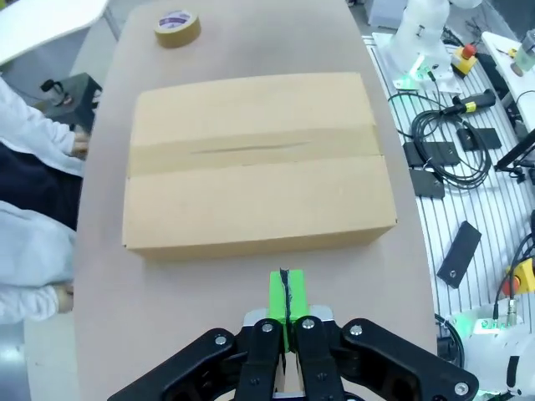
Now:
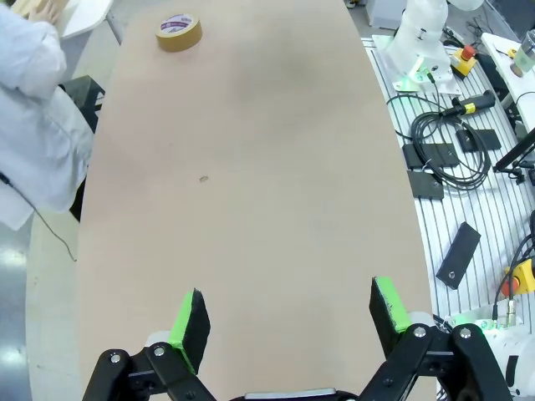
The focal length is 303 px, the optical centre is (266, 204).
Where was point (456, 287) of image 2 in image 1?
[456, 286]
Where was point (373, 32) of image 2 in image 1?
[373, 31]
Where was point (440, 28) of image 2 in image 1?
[441, 27]
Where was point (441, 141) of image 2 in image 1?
[442, 140]
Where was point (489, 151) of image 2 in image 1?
[490, 150]
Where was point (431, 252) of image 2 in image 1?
[432, 251]
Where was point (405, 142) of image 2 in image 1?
[406, 140]
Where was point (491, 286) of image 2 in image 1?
[491, 285]
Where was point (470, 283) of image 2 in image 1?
[470, 282]
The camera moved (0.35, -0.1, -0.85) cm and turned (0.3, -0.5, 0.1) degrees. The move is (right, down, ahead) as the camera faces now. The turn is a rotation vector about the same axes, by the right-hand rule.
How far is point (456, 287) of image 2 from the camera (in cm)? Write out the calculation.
In image 1: (456, 286)
Lens distortion: too large to triangulate
Depth by eye ≈ 54.9 cm
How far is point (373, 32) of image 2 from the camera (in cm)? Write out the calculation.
In image 1: (373, 31)
Lens distortion: too large to triangulate
Depth by eye ≈ 188.3 cm
